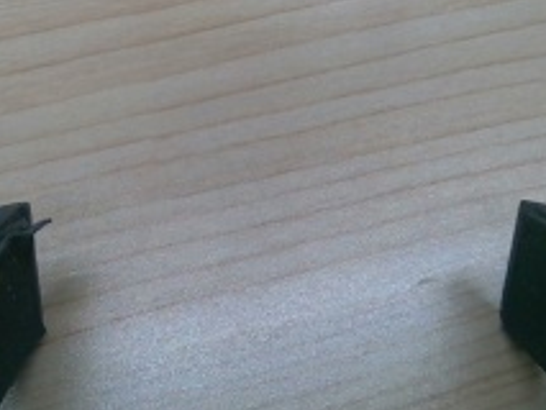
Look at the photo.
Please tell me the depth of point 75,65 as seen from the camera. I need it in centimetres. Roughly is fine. 13
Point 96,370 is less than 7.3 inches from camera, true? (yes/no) yes
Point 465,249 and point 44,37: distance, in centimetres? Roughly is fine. 11
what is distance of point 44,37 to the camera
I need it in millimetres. 128
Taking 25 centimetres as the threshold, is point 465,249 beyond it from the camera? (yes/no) no
